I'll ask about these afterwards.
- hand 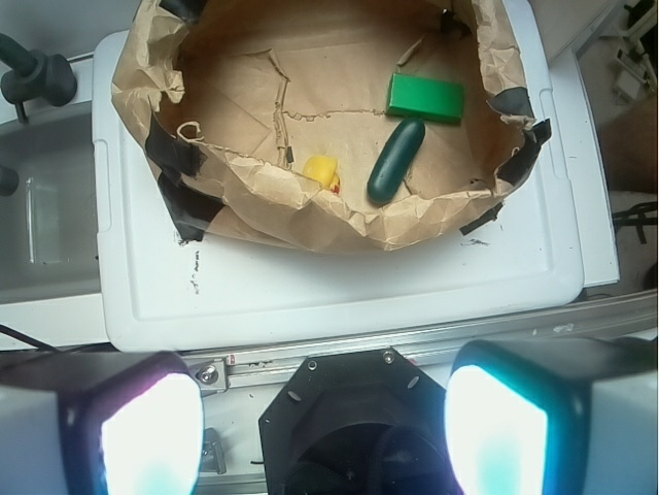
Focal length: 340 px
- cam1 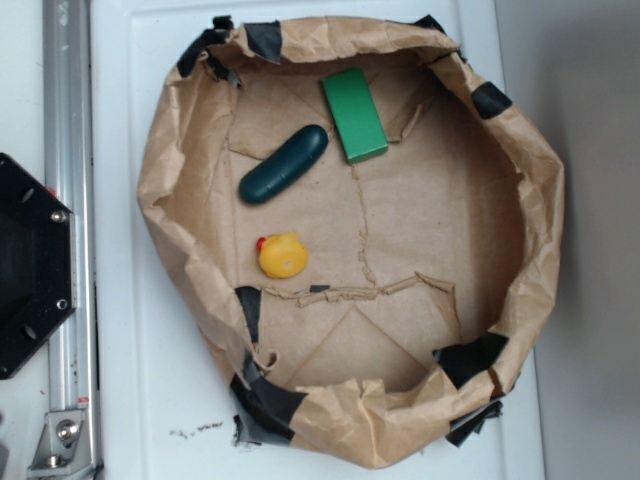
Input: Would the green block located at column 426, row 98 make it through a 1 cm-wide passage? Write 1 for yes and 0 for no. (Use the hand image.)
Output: 0
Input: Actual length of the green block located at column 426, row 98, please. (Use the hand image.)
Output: 6.5 cm
